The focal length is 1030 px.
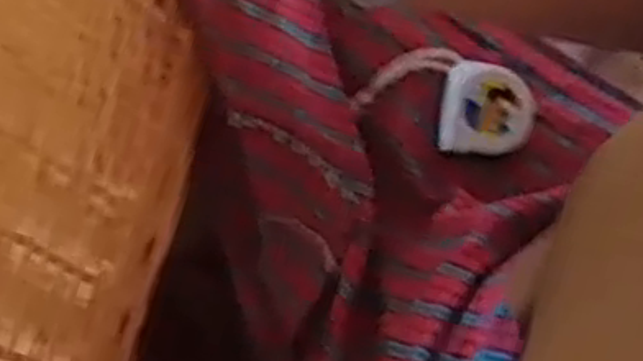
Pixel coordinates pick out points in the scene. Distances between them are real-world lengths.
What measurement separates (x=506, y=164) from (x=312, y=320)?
5.71 inches

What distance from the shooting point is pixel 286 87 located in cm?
61.8

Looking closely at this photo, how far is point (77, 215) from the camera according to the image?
1.946 ft

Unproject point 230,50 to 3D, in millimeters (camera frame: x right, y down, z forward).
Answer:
(-57, -81, 639)

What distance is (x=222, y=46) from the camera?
649mm

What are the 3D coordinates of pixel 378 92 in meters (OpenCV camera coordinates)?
(0.033, -0.052, 0.610)

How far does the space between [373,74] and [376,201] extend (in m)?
0.076

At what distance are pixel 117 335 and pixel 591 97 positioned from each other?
0.317 meters

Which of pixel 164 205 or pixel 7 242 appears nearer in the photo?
pixel 7 242

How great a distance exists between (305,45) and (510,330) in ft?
0.702

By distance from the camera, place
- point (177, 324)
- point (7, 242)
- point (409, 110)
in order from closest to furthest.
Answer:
point (7, 242) → point (409, 110) → point (177, 324)

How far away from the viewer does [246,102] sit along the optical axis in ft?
2.087

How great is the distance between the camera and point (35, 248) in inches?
22.28

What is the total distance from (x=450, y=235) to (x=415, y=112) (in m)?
0.077

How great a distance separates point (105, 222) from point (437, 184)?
0.197 m

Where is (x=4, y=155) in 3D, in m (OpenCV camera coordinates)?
(-0.173, -0.014, 0.555)

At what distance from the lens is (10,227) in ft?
1.818

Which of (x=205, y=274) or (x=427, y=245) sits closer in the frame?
(x=427, y=245)

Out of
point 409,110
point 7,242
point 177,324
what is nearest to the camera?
point 7,242

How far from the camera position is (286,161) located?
2.050 feet

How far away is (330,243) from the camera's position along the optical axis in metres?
0.600

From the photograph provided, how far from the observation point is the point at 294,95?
617 millimetres
